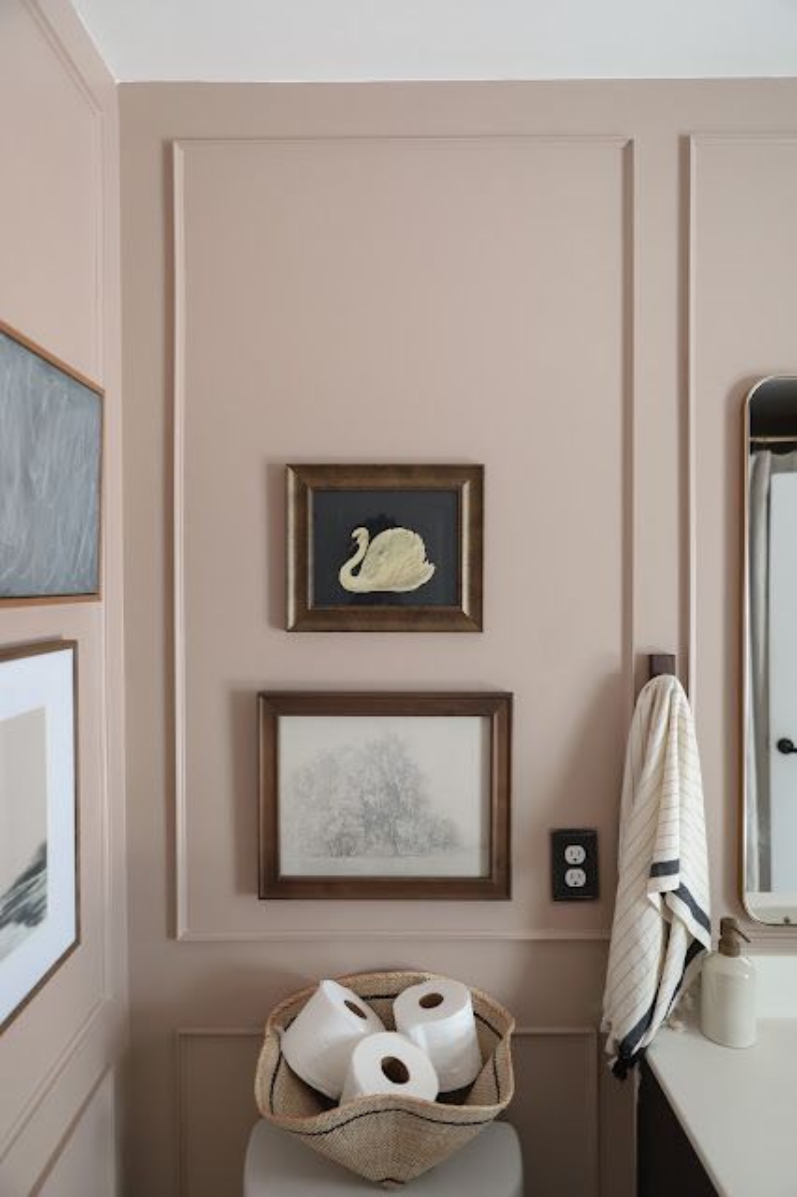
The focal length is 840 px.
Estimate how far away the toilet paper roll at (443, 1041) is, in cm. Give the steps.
Edge pixels: (440, 977), (440, 1094)
Actual span ≈ 20.1 cm
Apparent span = 1094 - 977 = 117 px
Depth = focal length · actual span / apparent span = 840 · 20.1 / 117 = 144.3 cm
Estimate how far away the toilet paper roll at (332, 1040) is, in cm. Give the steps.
Edge pixels: (356, 995), (300, 1080)
Actual span ≈ 17.5 cm
Apparent span = √((356 - 300)² + (1080 - 995)²) = 102 px
Depth = focal length · actual span / apparent span = 840 · 17.5 / 102 = 144.1 cm
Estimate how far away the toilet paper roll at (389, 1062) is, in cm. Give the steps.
Edge pixels: (343, 1086), (438, 1086)
Actual span ≈ 15.4 cm
Apparent span = 438 - 343 = 95 px
Depth = focal length · actual span / apparent span = 840 · 15.4 / 95 = 136.2 cm
